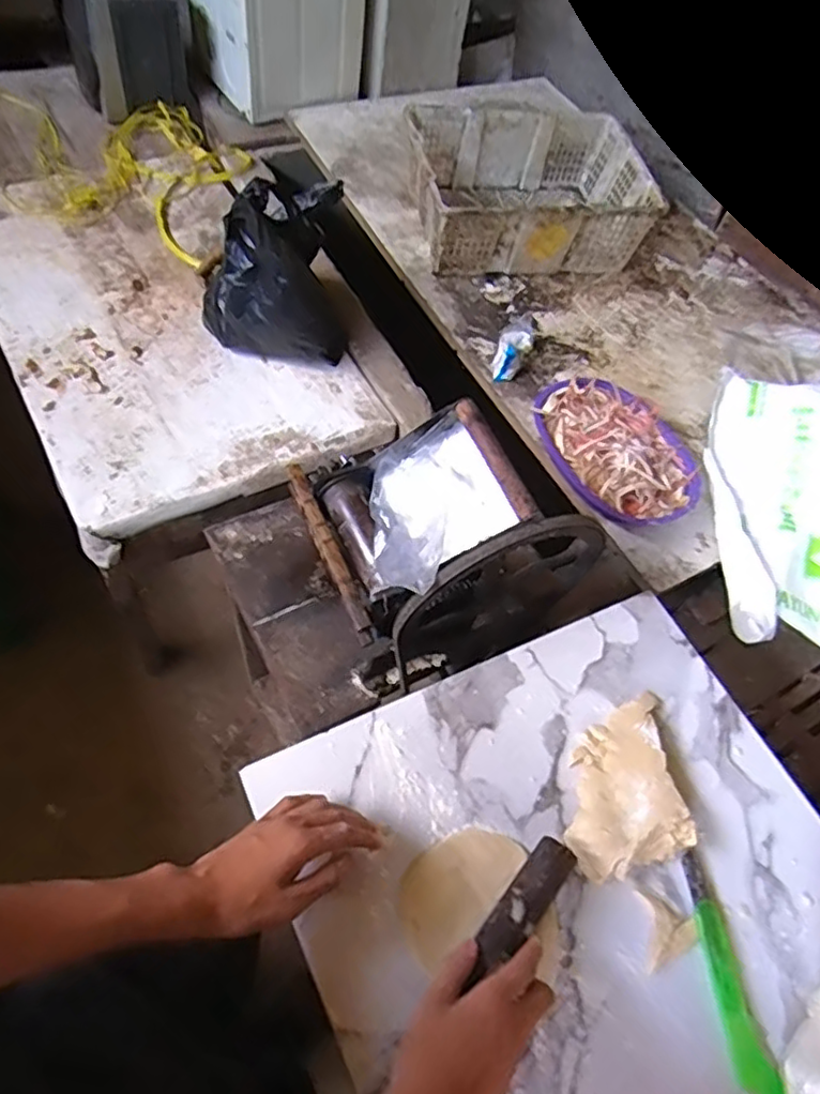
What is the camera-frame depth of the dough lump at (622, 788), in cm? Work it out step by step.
Edges: (613, 709), (661, 863)
Actual size across the view: about 15.6 cm
Apparent size = sqrt((661 - 613)^2 + (863 - 709)^2) = 161 px
Focal length: about 670 px
Depth = focal length * actual size / apparent size = 670 * 15.6 / 161 = 64.9 cm
